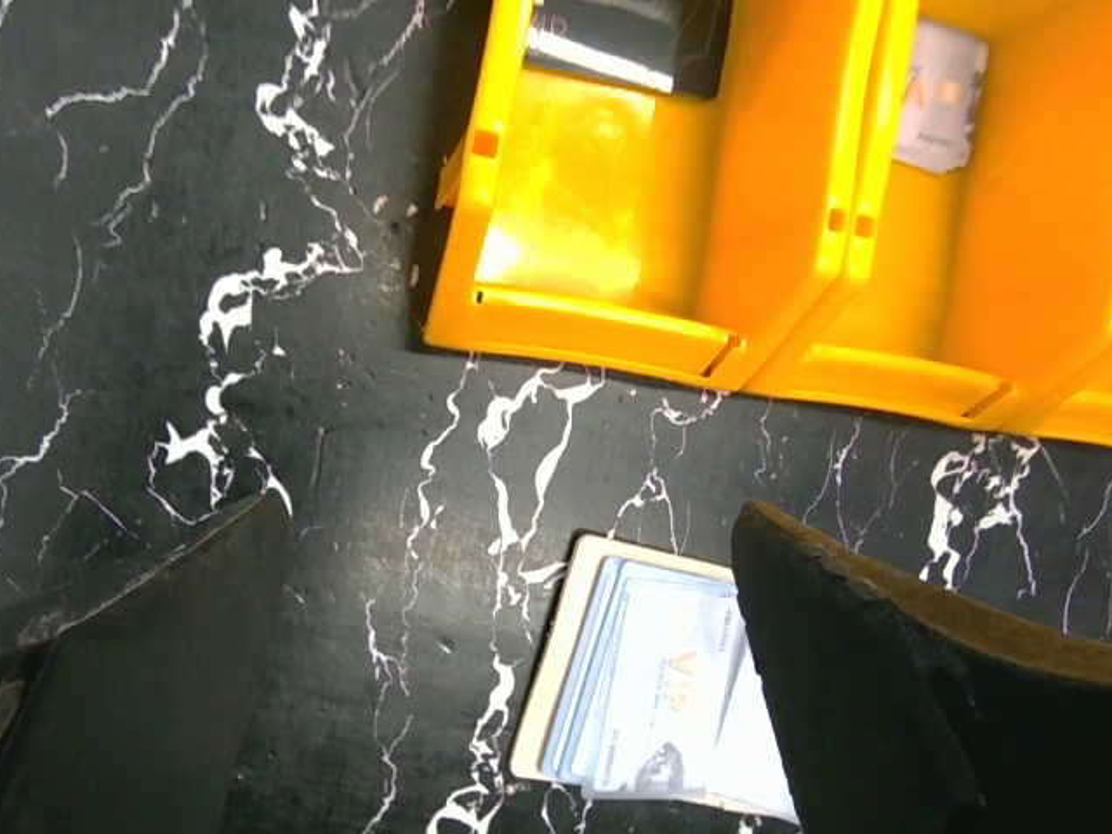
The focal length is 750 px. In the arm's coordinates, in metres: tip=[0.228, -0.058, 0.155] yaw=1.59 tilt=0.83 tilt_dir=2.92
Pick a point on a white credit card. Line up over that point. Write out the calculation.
White credit card: at (951, 52)
Spot straight below the gripper: (418, 441)
Gap right in the image: about 0.228 m
Gap up in the image: about 0.162 m
Image right, in the arm's axes = (cos(yaw), sin(yaw)) = (cos(1.59), sin(1.59)) = (-0.019, 1.000)
Image up, in the arm's axes = (-sin(yaw), cos(yaw)) = (-1.000, -0.019)
Move = gap right * image right + gap up * image up = 0.228 * (-0.019, 1.000) + 0.162 * (-1.000, -0.019) = (-0.166, 0.225) m
Goal = tip + move = (0.228, -0.058) + (-0.166, 0.225) = (0.062, 0.167) m
Length of the move = sqrt((-0.166)^2 + 0.225^2) = 0.280 m
Lined up to begin with (within 0.02 m)? 0.280 >= 0.02, so no
